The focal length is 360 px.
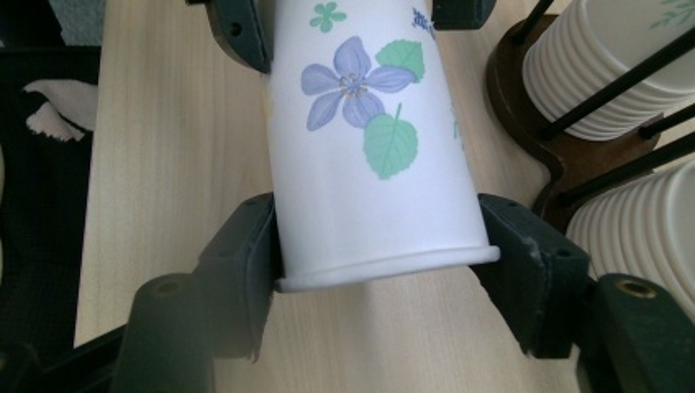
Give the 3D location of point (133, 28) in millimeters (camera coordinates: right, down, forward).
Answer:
(-116, -91, 192)

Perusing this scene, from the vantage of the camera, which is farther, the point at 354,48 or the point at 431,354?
the point at 431,354

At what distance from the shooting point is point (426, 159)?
0.065 m

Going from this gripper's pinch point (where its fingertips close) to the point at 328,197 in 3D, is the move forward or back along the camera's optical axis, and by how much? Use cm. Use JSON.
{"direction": "back", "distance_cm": 4.9}

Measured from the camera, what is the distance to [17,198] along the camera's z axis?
20.9cm

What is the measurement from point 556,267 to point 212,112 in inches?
6.73

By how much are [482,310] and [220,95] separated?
0.561 ft

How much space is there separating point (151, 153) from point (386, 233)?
0.152 meters

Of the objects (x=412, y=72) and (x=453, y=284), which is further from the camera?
(x=453, y=284)

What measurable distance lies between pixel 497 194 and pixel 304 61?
0.152 m

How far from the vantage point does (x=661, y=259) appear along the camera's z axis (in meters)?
0.127

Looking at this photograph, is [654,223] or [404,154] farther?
[654,223]

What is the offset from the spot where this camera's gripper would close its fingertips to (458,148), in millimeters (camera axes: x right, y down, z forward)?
(14, -16, -40)

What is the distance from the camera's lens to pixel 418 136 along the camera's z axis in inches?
2.57

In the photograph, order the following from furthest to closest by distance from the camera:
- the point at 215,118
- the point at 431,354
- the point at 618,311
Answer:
the point at 215,118 → the point at 431,354 → the point at 618,311

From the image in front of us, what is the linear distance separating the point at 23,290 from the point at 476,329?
0.238 m

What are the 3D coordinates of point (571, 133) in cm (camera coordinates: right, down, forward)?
(12.2, -3.4, 19.3)

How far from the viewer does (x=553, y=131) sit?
0.187 meters

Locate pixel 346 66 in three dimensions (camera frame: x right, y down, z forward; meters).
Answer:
(0.000, -0.025, 0.068)

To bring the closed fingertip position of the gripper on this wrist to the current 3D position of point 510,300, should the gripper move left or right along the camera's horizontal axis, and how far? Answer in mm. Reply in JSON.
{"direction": "right", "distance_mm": 25}

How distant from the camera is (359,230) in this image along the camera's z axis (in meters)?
0.060

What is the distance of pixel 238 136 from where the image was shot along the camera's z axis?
0.594 ft

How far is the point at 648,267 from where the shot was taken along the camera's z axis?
132mm

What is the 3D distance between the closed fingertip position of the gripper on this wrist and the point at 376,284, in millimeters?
66

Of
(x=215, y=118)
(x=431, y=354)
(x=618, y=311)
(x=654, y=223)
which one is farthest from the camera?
(x=215, y=118)

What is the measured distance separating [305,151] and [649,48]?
0.160 m

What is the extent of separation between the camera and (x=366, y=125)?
64 mm
